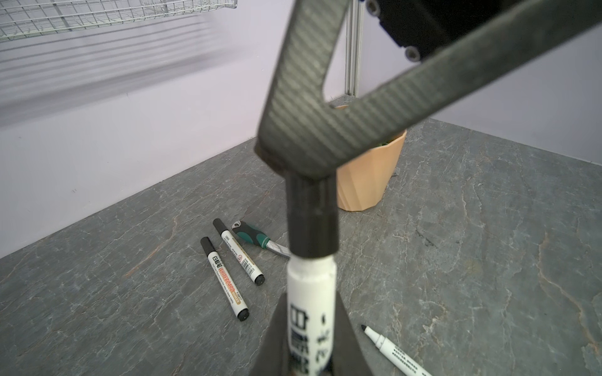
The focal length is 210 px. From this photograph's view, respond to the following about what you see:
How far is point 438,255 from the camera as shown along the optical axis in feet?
0.927

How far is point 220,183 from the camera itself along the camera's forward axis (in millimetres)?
439

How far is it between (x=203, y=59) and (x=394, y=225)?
0.493 meters

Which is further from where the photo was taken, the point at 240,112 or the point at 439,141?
the point at 240,112

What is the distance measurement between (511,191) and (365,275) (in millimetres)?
294

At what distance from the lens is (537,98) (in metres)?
0.426

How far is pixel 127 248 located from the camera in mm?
340

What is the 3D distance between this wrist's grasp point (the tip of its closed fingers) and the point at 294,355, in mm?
35

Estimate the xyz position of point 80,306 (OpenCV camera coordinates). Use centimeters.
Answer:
(-29.4, 15.0, 27.8)

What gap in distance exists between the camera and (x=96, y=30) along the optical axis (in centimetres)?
34.8

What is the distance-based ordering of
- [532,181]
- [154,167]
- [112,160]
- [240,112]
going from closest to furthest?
1. [532,181]
2. [112,160]
3. [154,167]
4. [240,112]

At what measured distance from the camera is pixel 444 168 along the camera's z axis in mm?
406

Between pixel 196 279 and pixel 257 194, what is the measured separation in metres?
0.167

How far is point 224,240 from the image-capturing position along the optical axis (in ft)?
1.061

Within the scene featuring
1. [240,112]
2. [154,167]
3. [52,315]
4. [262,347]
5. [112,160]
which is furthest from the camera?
[240,112]

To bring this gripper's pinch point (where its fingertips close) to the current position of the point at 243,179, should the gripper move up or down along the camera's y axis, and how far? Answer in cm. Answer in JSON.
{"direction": "up", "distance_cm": 6.2}

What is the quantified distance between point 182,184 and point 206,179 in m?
0.052

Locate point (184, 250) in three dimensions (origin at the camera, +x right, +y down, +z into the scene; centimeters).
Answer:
(-18.4, 9.4, 32.7)

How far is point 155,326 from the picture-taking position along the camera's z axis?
251 mm

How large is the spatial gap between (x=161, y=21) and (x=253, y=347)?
52.4 cm

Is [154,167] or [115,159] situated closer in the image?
[115,159]

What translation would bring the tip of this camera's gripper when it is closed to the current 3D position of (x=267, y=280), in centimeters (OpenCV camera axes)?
(-4.8, 6.8, 18.4)

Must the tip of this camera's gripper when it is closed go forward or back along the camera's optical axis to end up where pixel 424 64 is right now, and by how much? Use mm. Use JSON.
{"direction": "back", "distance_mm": 58}

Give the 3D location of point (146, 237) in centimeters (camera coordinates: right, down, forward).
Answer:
(-26.2, 8.2, 35.3)

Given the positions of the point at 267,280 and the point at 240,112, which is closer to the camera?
the point at 267,280

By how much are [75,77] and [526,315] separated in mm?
696

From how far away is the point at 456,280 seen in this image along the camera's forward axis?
0.841 feet
